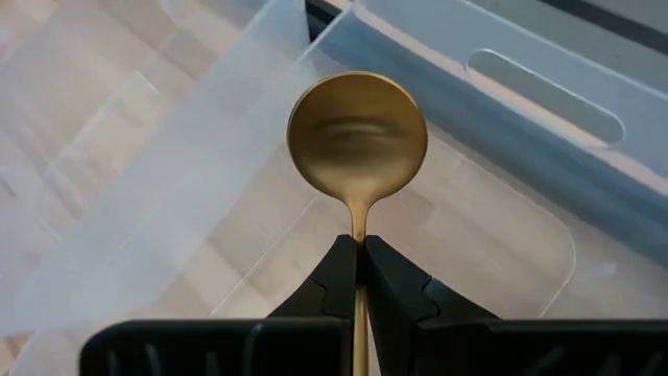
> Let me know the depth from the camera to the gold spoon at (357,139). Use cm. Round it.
11 cm
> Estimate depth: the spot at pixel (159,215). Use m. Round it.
0.20 m
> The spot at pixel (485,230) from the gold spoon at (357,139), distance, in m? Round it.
0.10 m
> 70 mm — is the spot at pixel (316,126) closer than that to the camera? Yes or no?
no
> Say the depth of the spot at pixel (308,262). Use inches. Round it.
7 in
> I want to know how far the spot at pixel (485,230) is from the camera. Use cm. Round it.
17 cm
